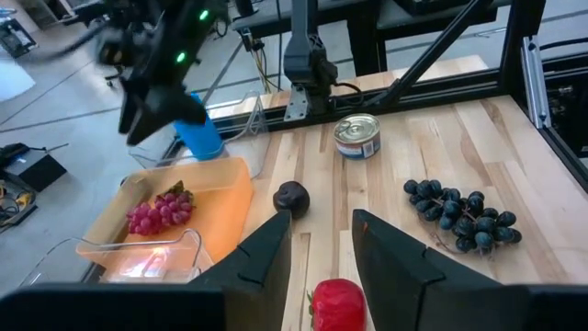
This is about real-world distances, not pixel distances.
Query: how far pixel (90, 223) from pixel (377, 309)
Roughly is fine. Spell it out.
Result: two hundred forty-nine centimetres
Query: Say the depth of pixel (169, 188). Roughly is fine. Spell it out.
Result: sixty centimetres
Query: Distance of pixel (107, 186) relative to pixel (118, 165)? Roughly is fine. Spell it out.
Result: twenty-five centimetres
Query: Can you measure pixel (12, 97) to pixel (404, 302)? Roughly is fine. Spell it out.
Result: six hundred fifty-nine centimetres
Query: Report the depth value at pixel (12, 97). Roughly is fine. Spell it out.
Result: four hundred sixty-nine centimetres
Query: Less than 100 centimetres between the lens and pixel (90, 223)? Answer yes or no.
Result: no
